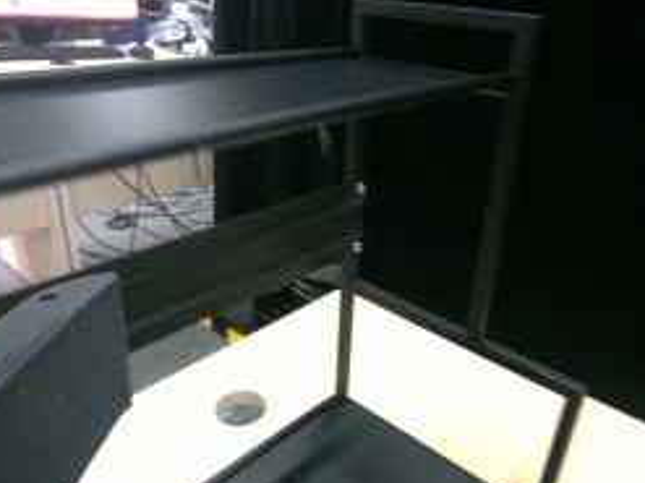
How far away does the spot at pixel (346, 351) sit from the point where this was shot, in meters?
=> Close to 0.488 m.
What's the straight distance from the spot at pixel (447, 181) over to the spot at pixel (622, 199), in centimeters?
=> 36.6 cm or so.
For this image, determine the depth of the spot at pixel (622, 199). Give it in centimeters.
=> Looks like 101.5 cm.
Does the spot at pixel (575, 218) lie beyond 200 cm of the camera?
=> nope
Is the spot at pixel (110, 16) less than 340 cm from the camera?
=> yep
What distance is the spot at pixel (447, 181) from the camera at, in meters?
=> Close to 1.251 m.
